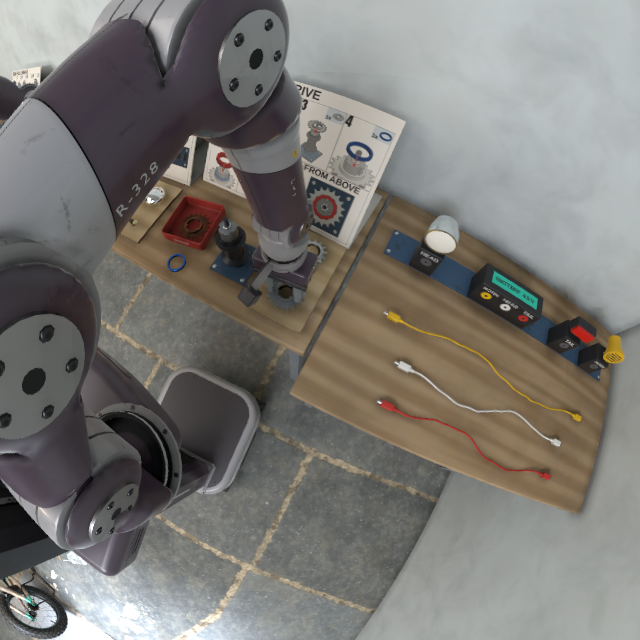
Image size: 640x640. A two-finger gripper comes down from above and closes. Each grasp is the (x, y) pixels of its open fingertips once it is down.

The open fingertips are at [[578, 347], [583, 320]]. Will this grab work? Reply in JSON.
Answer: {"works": true}

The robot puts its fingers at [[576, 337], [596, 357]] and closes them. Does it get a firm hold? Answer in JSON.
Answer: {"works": false, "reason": "finger_hits_object"}

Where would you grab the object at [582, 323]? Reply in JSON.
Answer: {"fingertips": [[568, 317], [588, 345]]}

